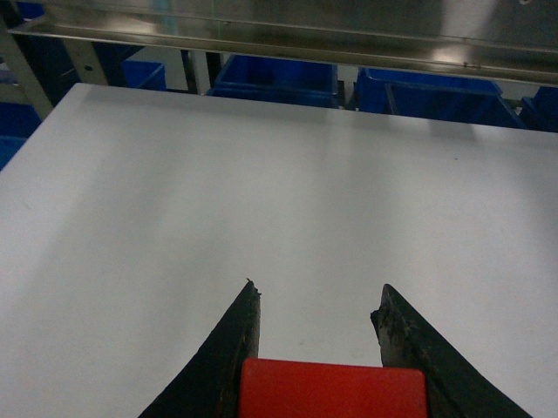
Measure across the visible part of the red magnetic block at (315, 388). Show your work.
True size ≈ 3.4 cm
Edges: (240, 388), (425, 388)
Apparent size = 425 - 240 = 185 px
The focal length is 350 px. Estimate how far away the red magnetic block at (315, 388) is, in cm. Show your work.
Depth = focal length · true size / apparent size = 350 · 3.4 / 185 = 6.4 cm
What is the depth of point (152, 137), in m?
0.402
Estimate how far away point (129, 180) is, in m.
0.361
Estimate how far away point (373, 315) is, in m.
0.103
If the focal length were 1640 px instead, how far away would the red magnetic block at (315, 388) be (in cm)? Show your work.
Depth = focal length · true size / apparent size = 1640 · 3.4 / 185 = 30.1 cm
